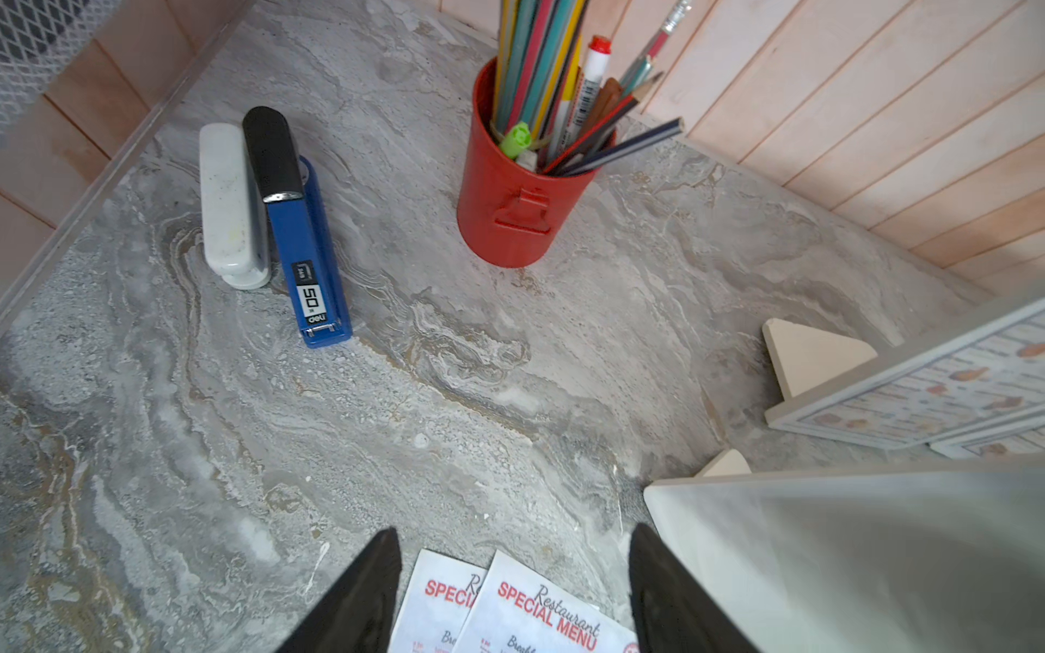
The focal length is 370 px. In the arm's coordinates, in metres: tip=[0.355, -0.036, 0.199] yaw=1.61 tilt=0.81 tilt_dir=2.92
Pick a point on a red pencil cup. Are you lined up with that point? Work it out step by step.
Red pencil cup: pixel (520, 209)
Spot straight below the gripper: (448, 489)
Offset right in the image ≈ 0.032 m
Offset up in the image ≈ 0.166 m
Image right, in the arm's axes = (cos(yaw), sin(yaw)) = (cos(1.61), sin(1.61)) = (-0.039, 0.999)
Image up, in the arm's axes = (-sin(yaw), cos(yaw)) = (-0.999, -0.039)
Move = offset right × image right + offset up × image up = 0.032 × (-0.039, 0.999) + 0.166 × (-0.999, -0.039) = (-0.167, 0.025) m
Target = tip + move = (0.355, -0.036) + (-0.167, 0.025) = (0.188, -0.011) m
Distance to move = √((-0.167)² + 0.025²) = 0.169 m
Lined up (within 0.02 m)? 0.169 ≥ 0.02, so no
